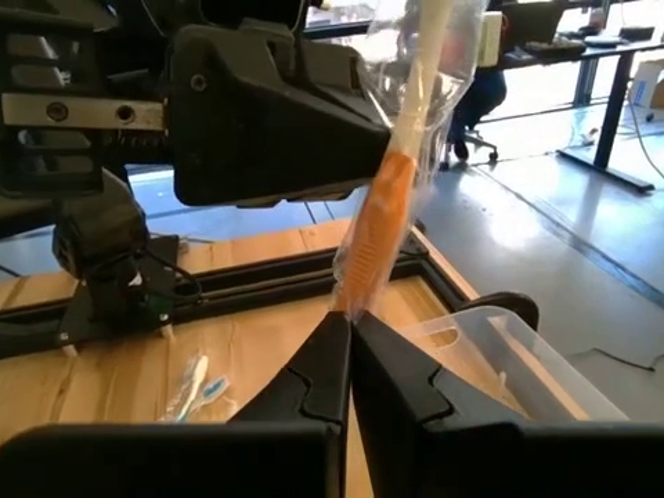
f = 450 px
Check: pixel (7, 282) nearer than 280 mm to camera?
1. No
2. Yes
1. No
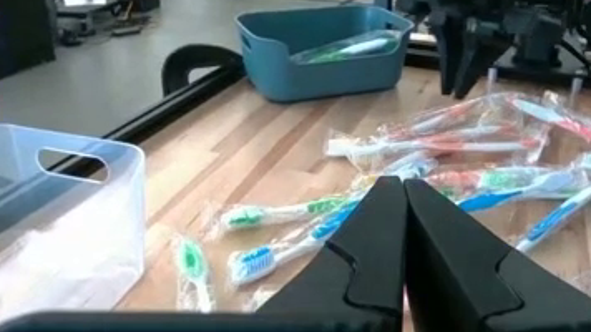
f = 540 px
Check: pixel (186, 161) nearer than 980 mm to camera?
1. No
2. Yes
2. Yes
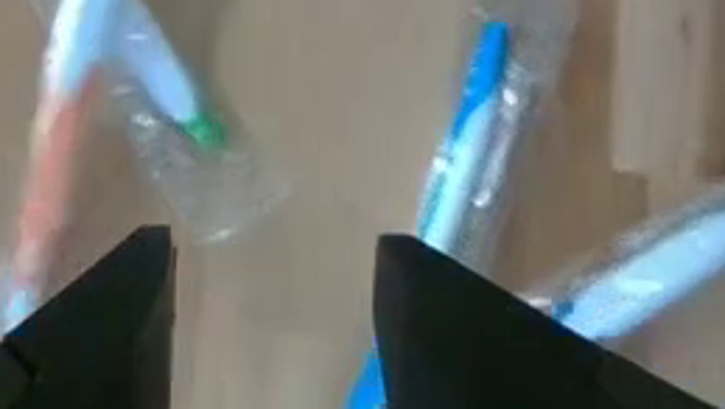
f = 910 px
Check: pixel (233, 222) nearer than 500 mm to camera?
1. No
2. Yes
2. Yes
